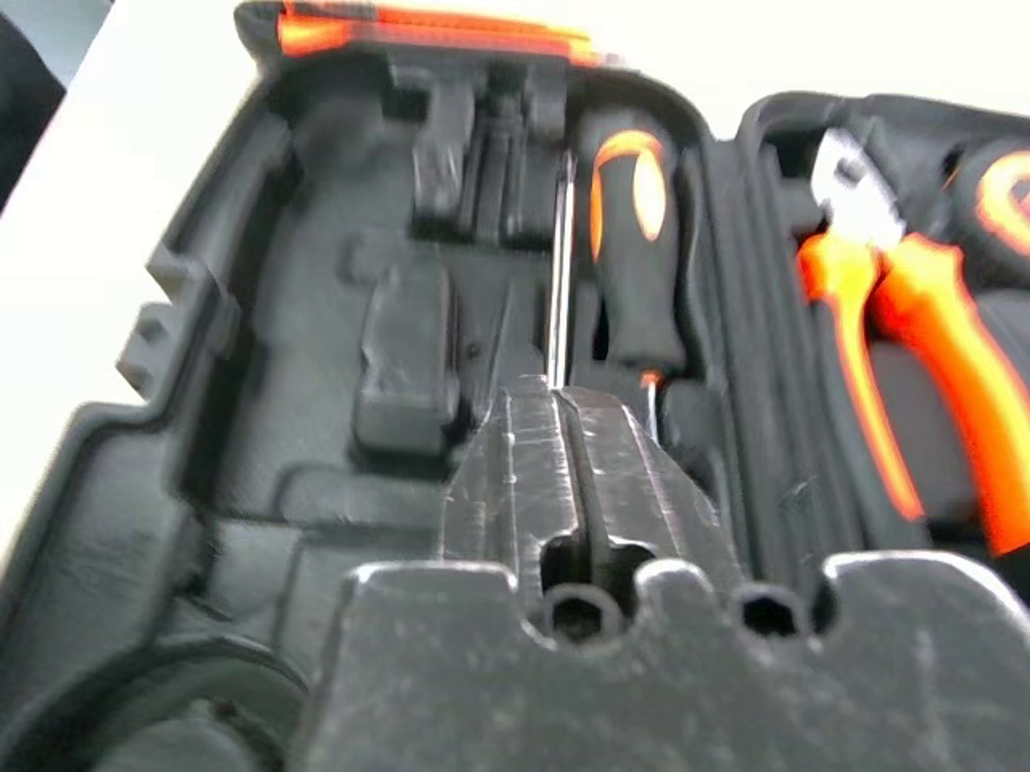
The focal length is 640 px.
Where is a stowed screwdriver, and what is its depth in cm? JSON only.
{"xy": [634, 224], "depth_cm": 17.3}
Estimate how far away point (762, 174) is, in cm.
18.6
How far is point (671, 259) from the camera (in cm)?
17.0
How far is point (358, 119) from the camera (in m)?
0.206
